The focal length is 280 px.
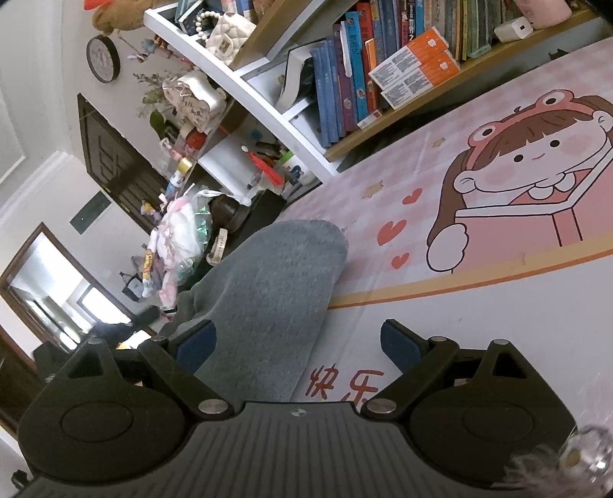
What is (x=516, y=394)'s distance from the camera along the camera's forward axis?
1.89 inches

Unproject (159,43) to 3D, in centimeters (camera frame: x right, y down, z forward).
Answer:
(-43.7, -67.3, 64.8)

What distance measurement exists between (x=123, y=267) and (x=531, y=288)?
2.831 m

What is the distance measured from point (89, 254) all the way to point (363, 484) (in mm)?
2874

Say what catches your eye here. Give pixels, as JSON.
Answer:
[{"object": "cartoon girl", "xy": [536, 161]}]

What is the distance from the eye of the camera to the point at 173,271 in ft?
2.357

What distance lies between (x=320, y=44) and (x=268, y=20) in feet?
0.387

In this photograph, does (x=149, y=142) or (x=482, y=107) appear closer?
(x=482, y=107)

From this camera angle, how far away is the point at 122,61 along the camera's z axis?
0.931m

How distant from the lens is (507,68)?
0.293m

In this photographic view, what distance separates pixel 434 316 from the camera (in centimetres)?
14.8

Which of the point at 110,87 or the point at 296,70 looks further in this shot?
the point at 110,87

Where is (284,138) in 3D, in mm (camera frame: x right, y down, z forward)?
(-25, -244, 563)

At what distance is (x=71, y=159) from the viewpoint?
84.39 inches

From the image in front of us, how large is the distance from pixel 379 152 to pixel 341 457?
1.605 ft

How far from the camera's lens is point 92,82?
1.136m

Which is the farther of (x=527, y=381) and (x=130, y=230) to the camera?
(x=130, y=230)

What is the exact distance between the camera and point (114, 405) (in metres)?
0.049
